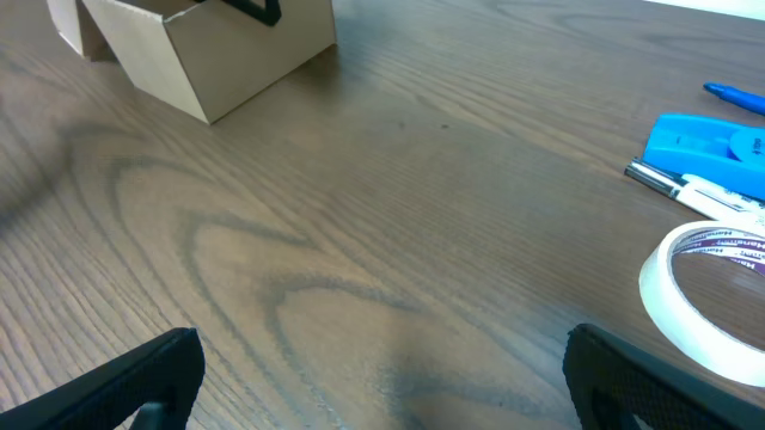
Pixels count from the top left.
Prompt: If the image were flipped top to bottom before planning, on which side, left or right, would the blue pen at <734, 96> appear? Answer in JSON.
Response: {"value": "right"}

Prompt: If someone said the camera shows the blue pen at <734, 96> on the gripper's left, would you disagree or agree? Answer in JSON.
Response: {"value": "disagree"}

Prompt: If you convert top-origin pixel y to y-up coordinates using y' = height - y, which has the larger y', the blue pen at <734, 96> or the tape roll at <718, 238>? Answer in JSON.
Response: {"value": "the blue pen"}

